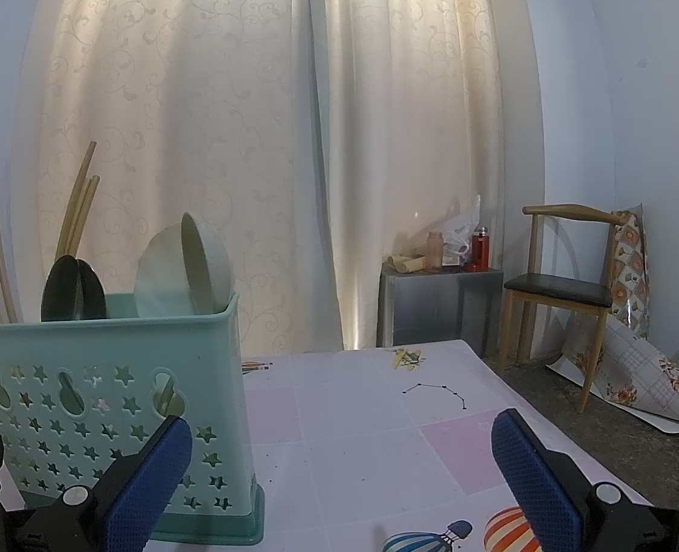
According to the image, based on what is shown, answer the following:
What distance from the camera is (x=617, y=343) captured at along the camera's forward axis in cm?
117.6

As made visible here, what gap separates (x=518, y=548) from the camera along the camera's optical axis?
15.2 centimetres

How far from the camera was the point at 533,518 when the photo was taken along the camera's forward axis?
64 mm

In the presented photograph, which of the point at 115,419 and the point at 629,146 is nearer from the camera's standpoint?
the point at 115,419

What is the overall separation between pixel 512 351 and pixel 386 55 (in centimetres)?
143.8

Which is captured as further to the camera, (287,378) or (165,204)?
(165,204)

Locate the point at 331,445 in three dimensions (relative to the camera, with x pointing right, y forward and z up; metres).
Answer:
(-0.006, 0.270, -0.133)

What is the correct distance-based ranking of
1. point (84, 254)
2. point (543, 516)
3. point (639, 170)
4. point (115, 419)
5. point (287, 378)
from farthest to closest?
point (639, 170), point (84, 254), point (287, 378), point (115, 419), point (543, 516)

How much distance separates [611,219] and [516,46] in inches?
37.09

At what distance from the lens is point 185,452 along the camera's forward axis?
0.092 m

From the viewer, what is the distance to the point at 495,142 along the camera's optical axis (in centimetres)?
159.7

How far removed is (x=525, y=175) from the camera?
1.505 metres

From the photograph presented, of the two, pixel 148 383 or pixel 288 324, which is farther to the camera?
pixel 288 324

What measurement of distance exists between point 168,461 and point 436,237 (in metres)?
1.497

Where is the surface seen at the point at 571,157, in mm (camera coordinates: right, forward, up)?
(1079, 1428, 585)

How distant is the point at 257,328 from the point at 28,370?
4.000 ft

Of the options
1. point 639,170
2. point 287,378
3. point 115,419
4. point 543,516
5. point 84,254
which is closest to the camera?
point 543,516

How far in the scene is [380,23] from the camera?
134.9cm

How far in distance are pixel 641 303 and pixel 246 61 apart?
6.662 feet

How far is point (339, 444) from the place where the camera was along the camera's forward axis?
272 mm

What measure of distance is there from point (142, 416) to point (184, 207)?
1.216 meters

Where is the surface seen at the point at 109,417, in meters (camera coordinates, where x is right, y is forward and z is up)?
(-0.097, 0.125, -0.057)

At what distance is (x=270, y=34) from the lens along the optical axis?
1.235 m
